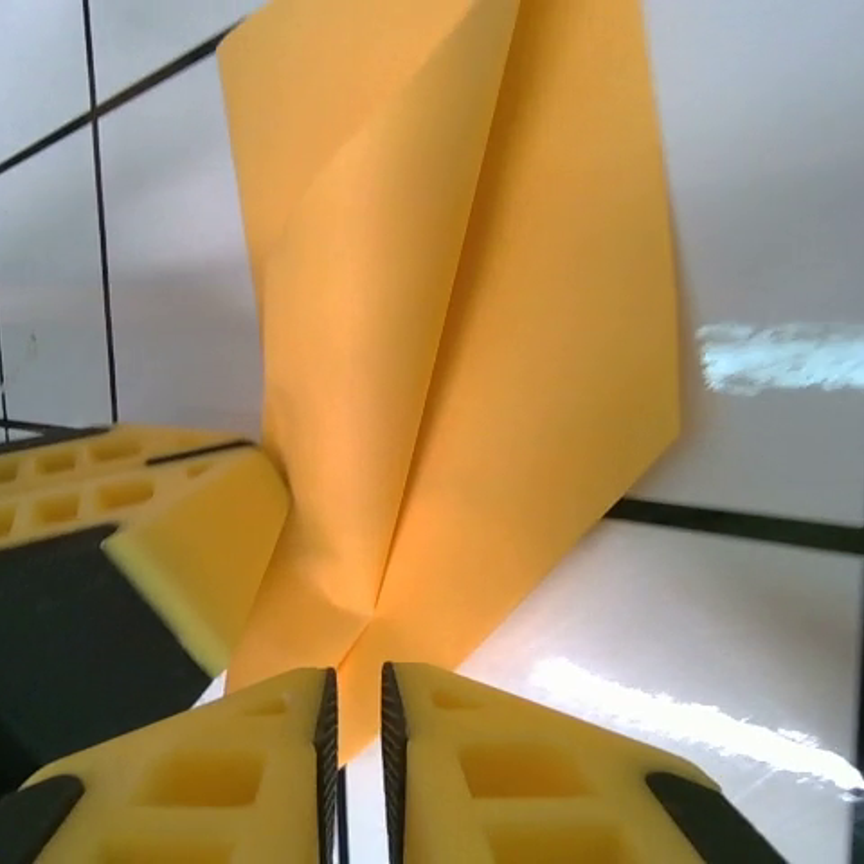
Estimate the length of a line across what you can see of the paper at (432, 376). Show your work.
Physical size ≈ 7.5 cm
Opposite edges: (264, 379), (675, 373)
Apparent size = sqrt((675 - 264)^2 + (379 - 373)^2) = 411 px
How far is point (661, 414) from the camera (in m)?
0.105
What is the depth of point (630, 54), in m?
0.102
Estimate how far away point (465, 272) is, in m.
0.124
